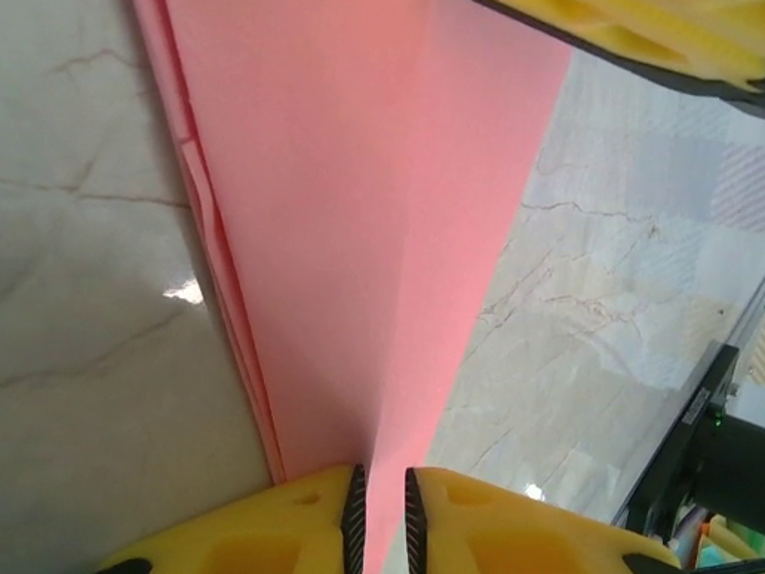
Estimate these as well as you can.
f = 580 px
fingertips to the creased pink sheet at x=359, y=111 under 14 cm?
yes
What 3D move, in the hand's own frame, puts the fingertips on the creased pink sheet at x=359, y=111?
left by 0.3 cm, then up by 5.8 cm, then forward by 1.0 cm
